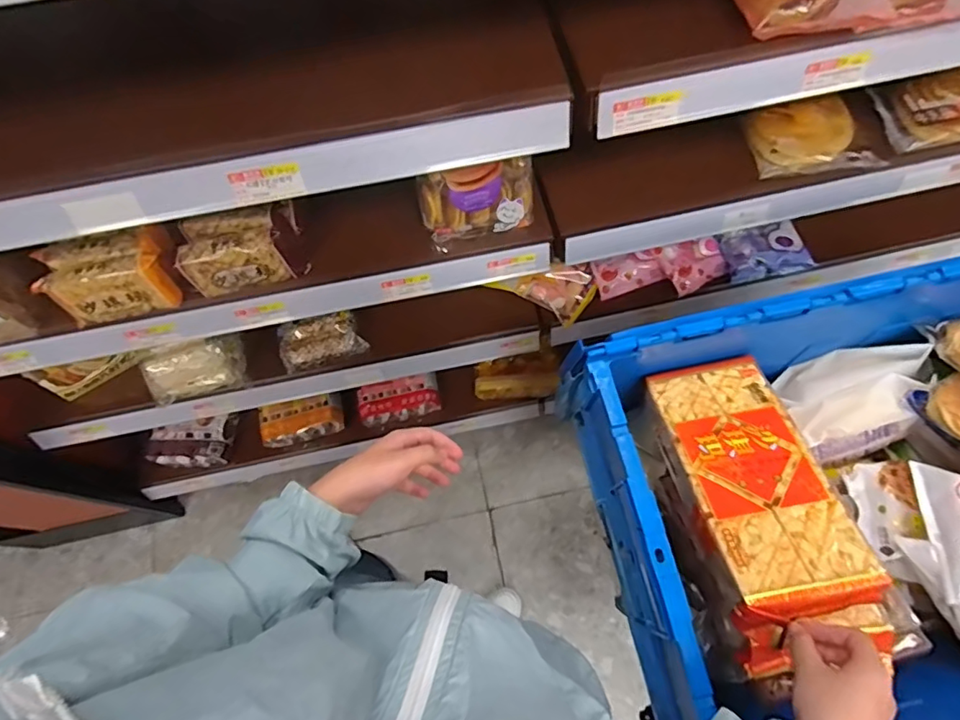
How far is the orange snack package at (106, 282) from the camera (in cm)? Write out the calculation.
Edges: (30, 286), (172, 257)
Physical span ≈ 17.8 cm
Apparent span = √((172 - 30)² + (286 - 257)²) = 145 px
Focal length ≈ 540 px
Depth = focal length × physical span / apparent span = 540 × 17.8 / 145 = 66.3 cm
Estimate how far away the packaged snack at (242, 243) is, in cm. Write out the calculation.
Edges: (175, 266), (305, 240)
Physical span ≈ 16.6 cm
Apparent span = √((305 - 175)² + (266 - 240)²) = 133 px
Depth = focal length × physical span / apparent span = 540 × 16.6 / 133 = 67.4 cm
